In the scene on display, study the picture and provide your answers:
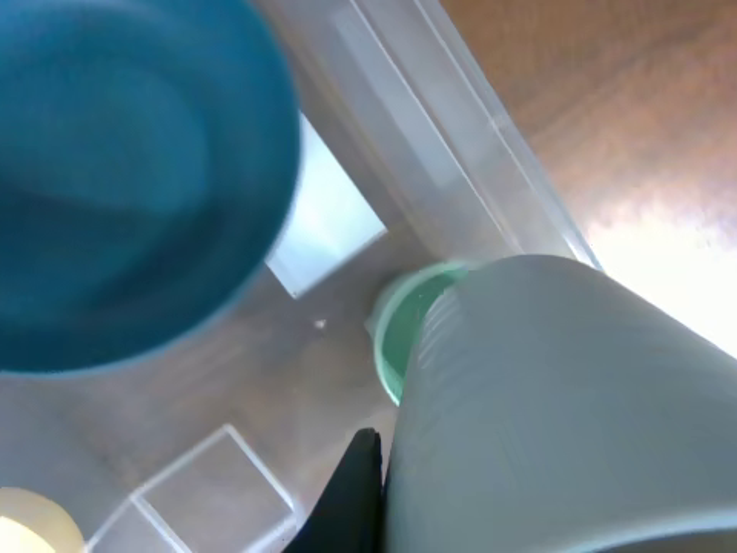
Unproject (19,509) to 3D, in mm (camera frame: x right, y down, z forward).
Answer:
(-183, 122, 269)

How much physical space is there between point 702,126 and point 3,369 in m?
0.427

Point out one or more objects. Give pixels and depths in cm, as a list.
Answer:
- pale grey cup (596, 415): 6.4 cm
- white label (326, 231): 30.5 cm
- dark blue bowl (72, 169): 26.4 cm

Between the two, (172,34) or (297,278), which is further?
(297,278)

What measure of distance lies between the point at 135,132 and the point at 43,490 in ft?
0.696

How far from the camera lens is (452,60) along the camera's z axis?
0.311m

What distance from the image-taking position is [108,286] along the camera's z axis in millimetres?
254

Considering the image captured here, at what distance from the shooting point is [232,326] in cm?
30.3

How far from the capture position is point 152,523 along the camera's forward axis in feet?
1.003

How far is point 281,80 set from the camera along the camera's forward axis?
235 millimetres

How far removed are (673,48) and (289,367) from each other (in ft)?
1.100

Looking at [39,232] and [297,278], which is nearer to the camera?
[39,232]

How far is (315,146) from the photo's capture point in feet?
0.988

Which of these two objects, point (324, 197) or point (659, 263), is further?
point (659, 263)

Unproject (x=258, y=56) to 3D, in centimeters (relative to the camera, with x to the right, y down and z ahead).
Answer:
(-5.2, -10.5, 23.9)

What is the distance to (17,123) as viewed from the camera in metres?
0.260

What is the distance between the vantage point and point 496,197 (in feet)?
1.051

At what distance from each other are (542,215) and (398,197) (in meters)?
0.098
